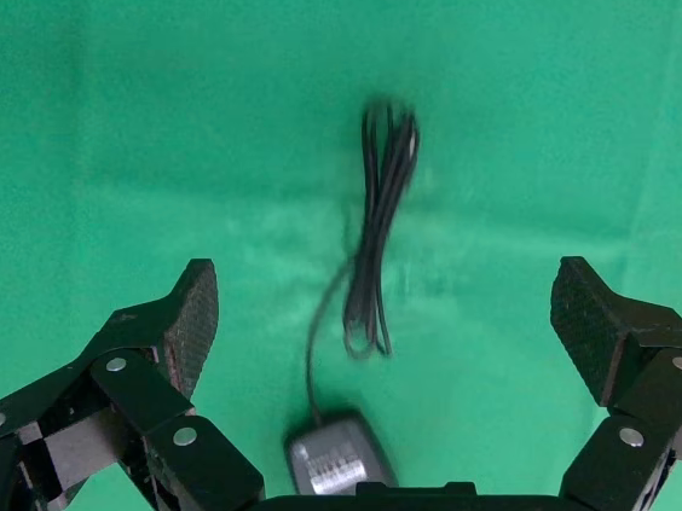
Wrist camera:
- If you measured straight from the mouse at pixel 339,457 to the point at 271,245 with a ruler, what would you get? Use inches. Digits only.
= 4.9
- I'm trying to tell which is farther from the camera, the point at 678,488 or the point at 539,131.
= point at 678,488
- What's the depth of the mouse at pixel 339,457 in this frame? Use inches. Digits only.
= 11.6
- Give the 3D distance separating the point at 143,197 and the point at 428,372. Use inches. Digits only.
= 7.4
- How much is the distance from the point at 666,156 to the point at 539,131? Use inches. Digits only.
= 3.4
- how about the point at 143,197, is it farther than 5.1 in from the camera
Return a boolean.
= true
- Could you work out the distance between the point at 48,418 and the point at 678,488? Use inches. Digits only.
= 16.2
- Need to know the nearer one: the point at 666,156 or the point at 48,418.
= point at 48,418
